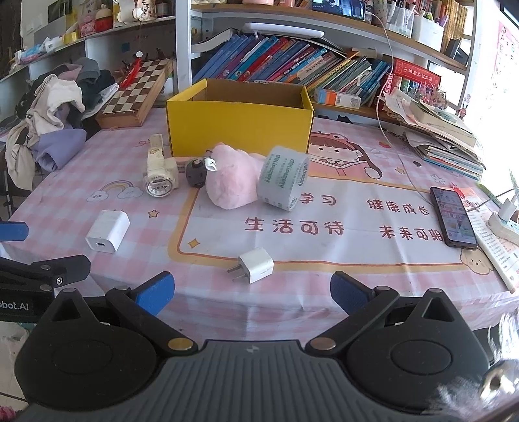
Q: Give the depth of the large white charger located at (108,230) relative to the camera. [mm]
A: 256
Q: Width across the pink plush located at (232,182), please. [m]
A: 0.064
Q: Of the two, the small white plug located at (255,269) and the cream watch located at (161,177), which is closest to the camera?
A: small white plug
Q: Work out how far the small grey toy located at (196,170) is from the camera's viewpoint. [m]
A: 0.350
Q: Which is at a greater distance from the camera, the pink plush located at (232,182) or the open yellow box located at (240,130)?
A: open yellow box
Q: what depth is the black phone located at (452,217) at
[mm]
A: 329
